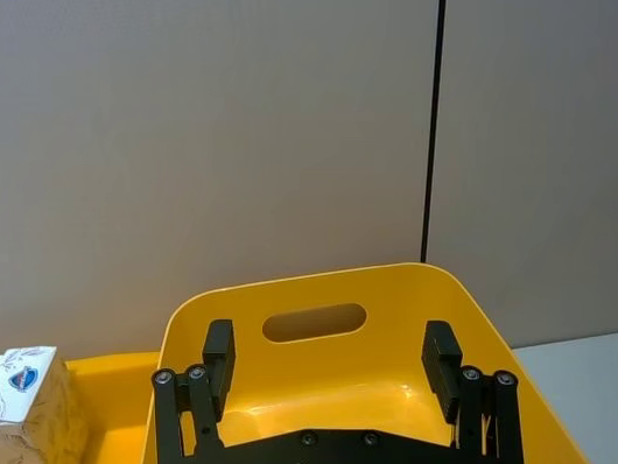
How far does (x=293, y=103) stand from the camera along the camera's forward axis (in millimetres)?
274

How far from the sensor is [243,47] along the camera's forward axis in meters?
0.254

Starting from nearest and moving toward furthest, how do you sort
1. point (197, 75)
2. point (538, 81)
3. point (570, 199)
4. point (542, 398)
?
point (542, 398)
point (197, 75)
point (538, 81)
point (570, 199)

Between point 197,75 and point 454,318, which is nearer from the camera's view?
point 197,75

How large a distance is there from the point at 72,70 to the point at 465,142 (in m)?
0.240

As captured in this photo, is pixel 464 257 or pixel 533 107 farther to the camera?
pixel 464 257

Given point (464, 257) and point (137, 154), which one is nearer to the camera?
point (137, 154)

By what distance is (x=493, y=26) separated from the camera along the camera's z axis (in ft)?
0.869

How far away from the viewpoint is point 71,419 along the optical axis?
32.0 centimetres

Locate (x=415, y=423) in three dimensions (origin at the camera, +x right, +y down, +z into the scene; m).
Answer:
(0.085, 0.153, 0.361)

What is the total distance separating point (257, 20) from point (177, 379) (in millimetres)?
191

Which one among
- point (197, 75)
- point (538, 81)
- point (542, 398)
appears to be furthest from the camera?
point (538, 81)

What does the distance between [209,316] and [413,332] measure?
0.526 feet

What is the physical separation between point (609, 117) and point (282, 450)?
0.310 m

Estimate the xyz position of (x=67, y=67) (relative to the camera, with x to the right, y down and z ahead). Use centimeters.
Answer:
(-13.1, -9.0, 24.7)

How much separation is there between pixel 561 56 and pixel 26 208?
0.344 m

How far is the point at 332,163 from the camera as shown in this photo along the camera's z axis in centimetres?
29.8

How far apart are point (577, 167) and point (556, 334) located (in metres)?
0.172

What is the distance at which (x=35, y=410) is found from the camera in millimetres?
272

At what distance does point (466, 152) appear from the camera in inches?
12.07

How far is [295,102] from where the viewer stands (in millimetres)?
274

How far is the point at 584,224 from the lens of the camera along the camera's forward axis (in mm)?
353

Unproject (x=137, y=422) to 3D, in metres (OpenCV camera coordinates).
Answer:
(-0.139, 0.154, 0.361)
